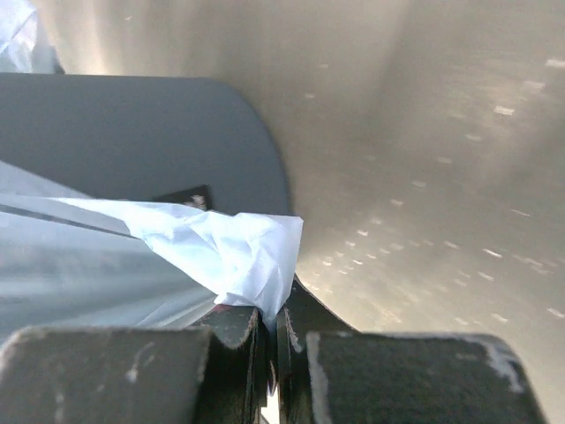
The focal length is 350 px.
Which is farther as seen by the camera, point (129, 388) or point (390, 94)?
point (390, 94)

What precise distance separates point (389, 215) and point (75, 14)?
38.2cm

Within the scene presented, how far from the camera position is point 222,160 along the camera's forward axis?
0.617 feet

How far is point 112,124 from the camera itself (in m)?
0.155

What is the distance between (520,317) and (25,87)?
22.6 centimetres

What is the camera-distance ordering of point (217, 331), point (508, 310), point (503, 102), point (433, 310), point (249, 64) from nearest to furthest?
point (217, 331)
point (503, 102)
point (508, 310)
point (433, 310)
point (249, 64)

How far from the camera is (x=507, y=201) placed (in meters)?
0.133

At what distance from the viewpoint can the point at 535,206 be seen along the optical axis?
0.127 meters

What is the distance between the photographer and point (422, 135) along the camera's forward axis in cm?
14.8

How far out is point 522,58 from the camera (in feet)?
0.382

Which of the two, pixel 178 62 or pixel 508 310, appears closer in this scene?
pixel 508 310

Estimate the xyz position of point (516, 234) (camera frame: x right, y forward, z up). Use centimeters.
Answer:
(9.2, 13.4, -0.8)

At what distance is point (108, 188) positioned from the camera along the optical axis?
0.473ft

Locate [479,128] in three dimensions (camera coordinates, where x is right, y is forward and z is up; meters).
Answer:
(0.076, 0.131, 0.033)

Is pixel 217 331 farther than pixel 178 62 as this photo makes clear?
No

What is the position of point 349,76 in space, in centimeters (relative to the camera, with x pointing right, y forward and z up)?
(3.1, 16.3, 6.5)

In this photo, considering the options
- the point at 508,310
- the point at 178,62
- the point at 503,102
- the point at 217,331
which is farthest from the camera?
the point at 178,62

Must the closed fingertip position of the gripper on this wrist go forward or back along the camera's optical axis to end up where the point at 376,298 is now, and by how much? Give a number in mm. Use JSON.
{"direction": "forward", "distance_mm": 43}

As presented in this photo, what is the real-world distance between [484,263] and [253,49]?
0.164 m

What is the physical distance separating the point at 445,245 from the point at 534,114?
6.2 cm

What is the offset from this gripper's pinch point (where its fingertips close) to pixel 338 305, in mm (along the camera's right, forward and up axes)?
(39, 65, -36)

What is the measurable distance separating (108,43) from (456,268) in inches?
13.64

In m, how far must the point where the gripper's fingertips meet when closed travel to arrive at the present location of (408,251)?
0.069

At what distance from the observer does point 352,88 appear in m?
0.163

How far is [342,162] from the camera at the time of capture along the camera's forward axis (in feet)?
0.591

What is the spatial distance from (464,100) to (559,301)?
85 mm

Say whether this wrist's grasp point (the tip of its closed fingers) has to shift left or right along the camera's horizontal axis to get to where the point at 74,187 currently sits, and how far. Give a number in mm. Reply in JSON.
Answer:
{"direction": "left", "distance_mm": 79}
